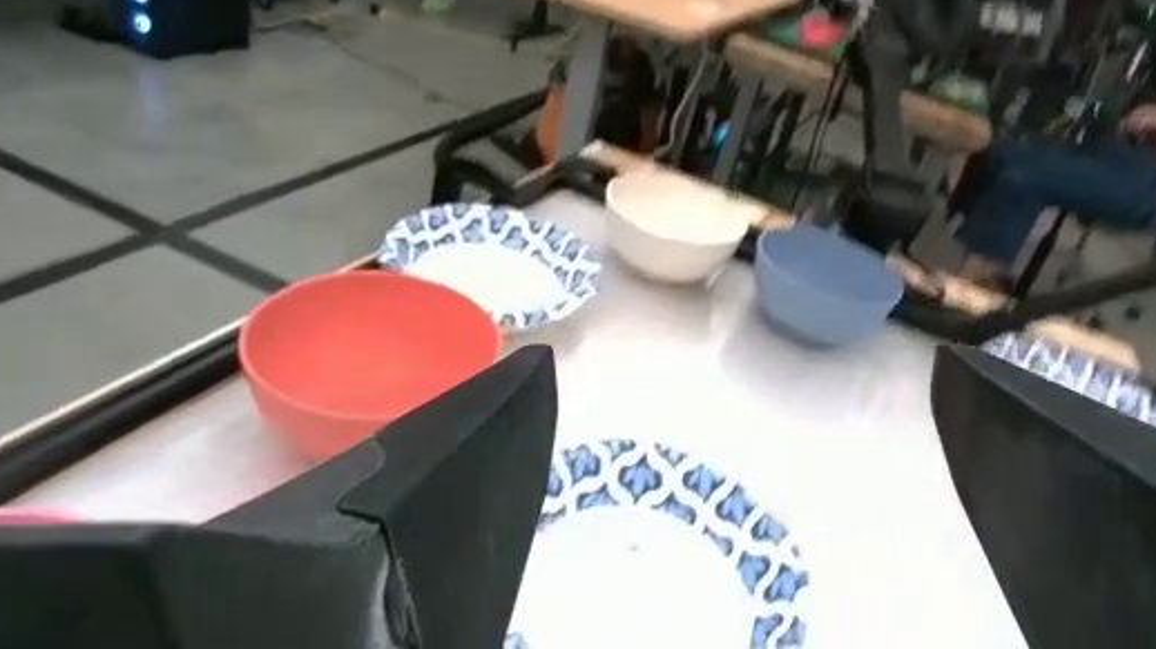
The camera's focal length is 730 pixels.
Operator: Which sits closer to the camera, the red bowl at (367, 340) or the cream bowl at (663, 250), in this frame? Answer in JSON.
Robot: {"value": "red bowl"}
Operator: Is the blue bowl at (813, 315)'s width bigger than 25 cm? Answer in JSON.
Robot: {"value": false}
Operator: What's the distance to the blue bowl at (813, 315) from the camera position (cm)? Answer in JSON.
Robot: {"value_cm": 69.2}
